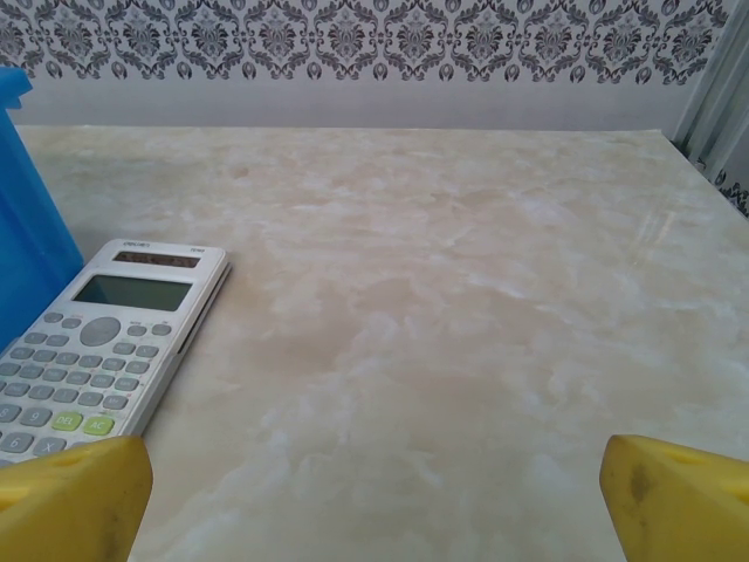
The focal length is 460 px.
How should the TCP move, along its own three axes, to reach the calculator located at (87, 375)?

left: 129 millimetres, down: 52 millimetres, forward: 98 millimetres

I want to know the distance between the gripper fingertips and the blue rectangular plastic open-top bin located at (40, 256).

about 231 millimetres

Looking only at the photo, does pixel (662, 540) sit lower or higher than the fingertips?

lower

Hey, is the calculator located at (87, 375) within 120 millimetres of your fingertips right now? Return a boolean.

false

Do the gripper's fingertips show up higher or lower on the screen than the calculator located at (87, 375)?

lower

